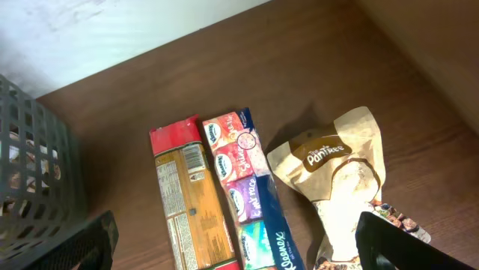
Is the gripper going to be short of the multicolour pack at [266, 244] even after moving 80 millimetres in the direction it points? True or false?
true

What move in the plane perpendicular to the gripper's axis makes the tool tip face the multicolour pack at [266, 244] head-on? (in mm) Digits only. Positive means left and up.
[-34, -162]

